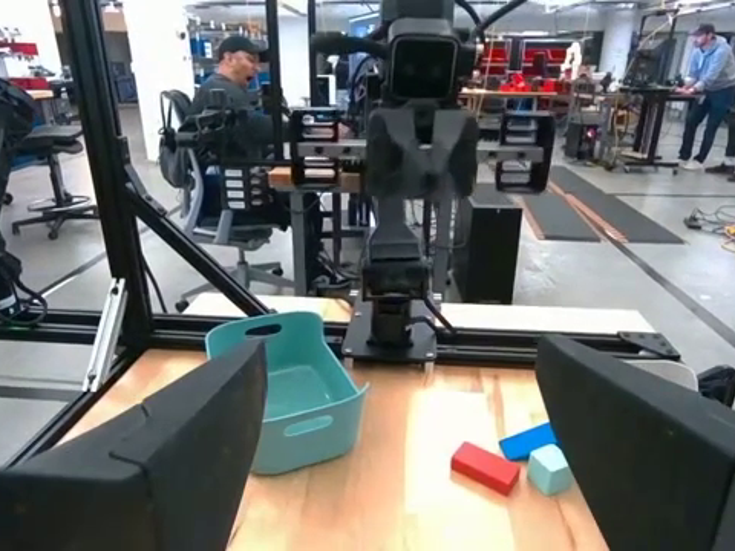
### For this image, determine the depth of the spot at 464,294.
Around 8.1 feet.

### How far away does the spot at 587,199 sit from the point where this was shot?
Around 14.5 feet.

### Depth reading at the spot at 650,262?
Around 10.3 feet.

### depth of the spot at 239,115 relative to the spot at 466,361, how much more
Around 4.3 feet.

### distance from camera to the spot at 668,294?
Around 8.9 feet.

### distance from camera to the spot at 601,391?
Around 0.3 feet.

